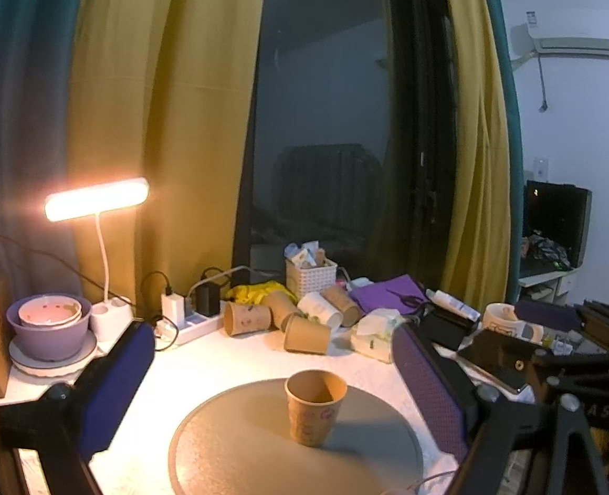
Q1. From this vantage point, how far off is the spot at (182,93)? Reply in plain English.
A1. Seen from the camera, the spot at (182,93) lies at a depth of 20.7 inches.

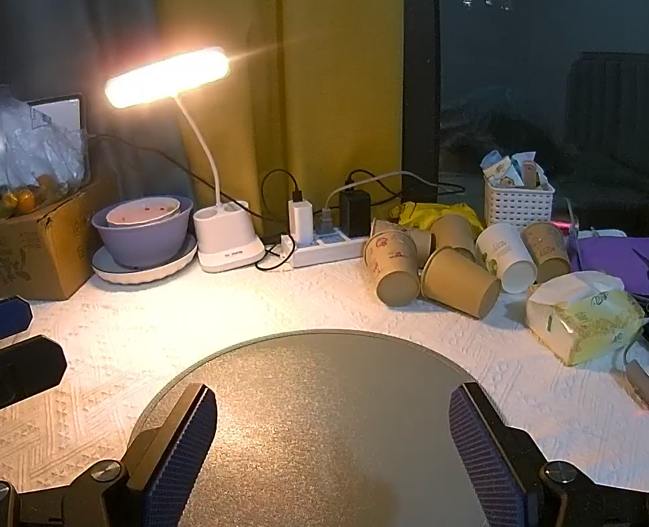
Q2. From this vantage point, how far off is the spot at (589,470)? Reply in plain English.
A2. Seen from the camera, the spot at (589,470) lies at a depth of 9.6 inches.

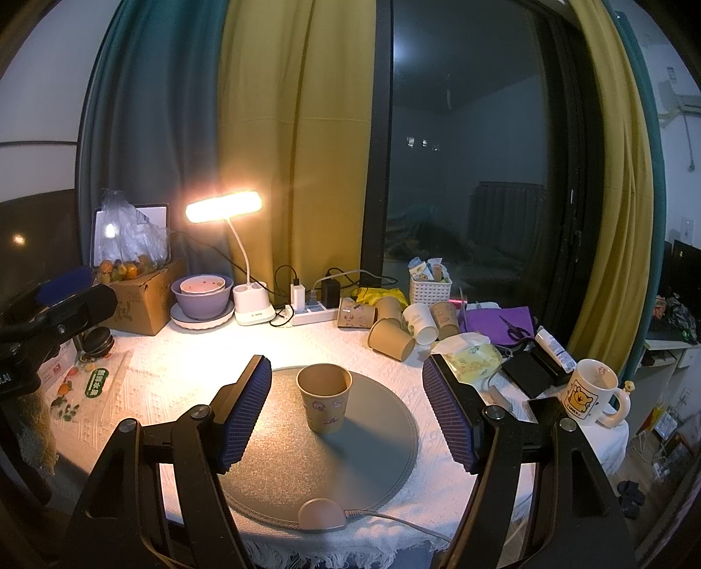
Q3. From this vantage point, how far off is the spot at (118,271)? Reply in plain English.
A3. Seen from the camera, the spot at (118,271) lies at a depth of 17.7 inches.

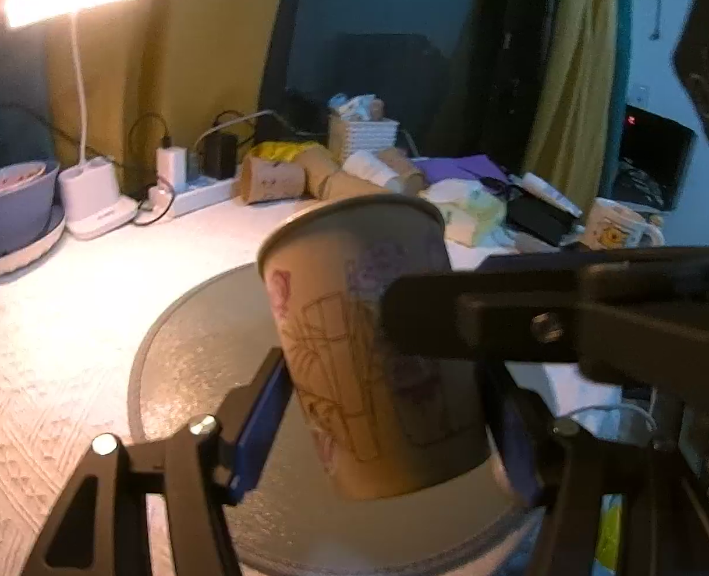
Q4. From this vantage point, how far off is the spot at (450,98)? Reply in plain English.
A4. Seen from the camera, the spot at (450,98) lies at a depth of 41.3 inches.

